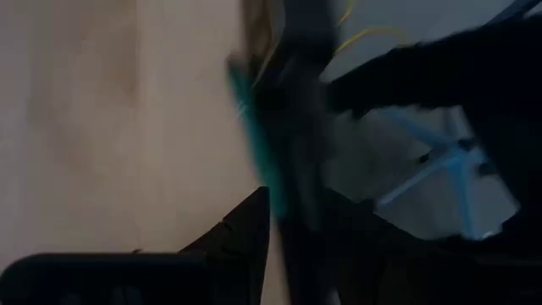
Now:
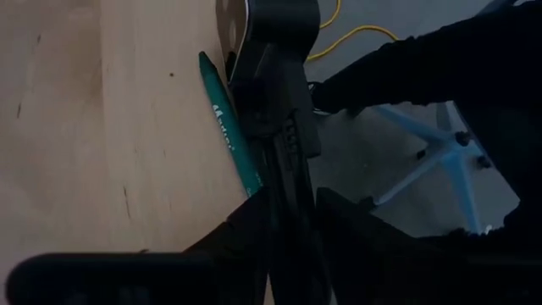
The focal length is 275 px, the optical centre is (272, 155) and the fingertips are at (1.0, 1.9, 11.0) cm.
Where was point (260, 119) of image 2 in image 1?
[281, 116]
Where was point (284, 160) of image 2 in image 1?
[301, 160]
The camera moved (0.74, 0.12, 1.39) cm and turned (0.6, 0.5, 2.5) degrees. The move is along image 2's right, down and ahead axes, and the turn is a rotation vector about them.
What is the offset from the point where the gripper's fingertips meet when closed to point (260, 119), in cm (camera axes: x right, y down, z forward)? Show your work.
In image 1: (281, 116)
Lens distortion: small
With the camera's turn undone = (281, 116) rotated by (-0.6, -0.5, -2.5) degrees = (277, 119)
Disparity in x = 277 - 260 = 17 px
Pixels from centre = 277 - 272 = 5 px
Depth = (focal length × move right - pixels from centre × move ahead) / disparity = (275 × 0.74 - 5 × 1.39) / 17 = (203.5 - 6.95) / 17 = 196.55 / 17 = 11.6 cm
Right of the camera = (x - centre x) × depth / focal length = (260 - 272) × 11.6 / 275 = -0.5 cm
Down from the camera = (y - centre y) × depth / focal length = (119 - 155) × 11.6 / 275 = -1.5 cm
Offset = (right, down, depth) - fingertips = (-0.5, -1.5, 11.6) - (1.0, 1.9, 11.0) = (-1.5, -3.4, 0.6) cm
Between the fingers? no
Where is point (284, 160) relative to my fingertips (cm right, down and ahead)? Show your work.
In image 1: (301, 160)
Lens distortion: small
With the camera's turn undone = (301, 160) rotated by (-0.6, -0.5, -2.5) degrees = (299, 162)
Disparity in x = 299 - 284 = 15 px
Pixels from centre = 299 - 272 = 27 px
Depth = (focal length × move right - pixels from centre × move ahead) / disparity = (275 × 0.74 - 27 × 1.39) / 15 = (203.5 - 37.53) / 15 = 165.97 / 15 = 11.1 cm
Right of the camera = (x - centre x) × depth / focal length = (284 - 272) × 11.1 / 275 = 0.5 cm
Down from the camera = (y - centre y) × depth / focal length = (160 - 155) × 11.1 / 275 = 0.2 cm
Offset = (right, down, depth) - fingertips = (0.5, 0.2, 11.1) - (1.0, 1.9, 11.0) = (-0.5, -1.7, 0.1) cm
Between the fingers? maybe
